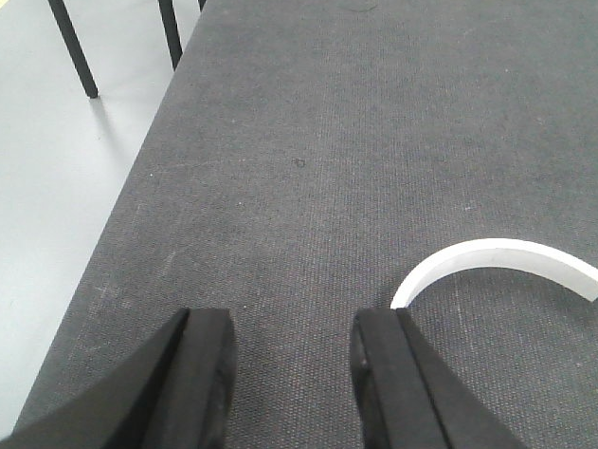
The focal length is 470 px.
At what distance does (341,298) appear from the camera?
0.308m

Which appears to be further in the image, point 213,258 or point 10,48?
point 10,48

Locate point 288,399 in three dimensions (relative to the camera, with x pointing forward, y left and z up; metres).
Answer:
(0.271, 0.006, -0.099)

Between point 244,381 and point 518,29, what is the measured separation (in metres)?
0.468

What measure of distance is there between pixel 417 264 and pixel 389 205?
5.3 centimetres

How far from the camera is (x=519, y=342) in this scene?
28.9 centimetres

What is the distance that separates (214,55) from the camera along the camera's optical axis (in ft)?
1.572

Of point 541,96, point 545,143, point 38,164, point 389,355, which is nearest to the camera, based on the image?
point 389,355

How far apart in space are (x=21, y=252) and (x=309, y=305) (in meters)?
1.329

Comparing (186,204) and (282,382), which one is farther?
(186,204)

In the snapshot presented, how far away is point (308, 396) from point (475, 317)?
0.377ft

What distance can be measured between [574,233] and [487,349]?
0.400 feet

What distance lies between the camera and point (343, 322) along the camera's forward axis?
0.298 metres

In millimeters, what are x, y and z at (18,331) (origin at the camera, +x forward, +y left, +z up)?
(1089, 650, -248)

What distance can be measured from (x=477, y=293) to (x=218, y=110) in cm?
26.6

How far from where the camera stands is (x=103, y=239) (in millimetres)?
341

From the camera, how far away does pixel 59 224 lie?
56.87 inches

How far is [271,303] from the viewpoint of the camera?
0.306 metres

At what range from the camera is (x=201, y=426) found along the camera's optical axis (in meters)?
0.073

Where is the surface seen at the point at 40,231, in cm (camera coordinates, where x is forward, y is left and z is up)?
(142.7, 79.2, -2.0)

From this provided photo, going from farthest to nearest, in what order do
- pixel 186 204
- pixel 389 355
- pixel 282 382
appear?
pixel 186 204
pixel 282 382
pixel 389 355

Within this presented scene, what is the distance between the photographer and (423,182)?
0.369m

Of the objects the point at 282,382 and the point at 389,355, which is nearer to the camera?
the point at 389,355
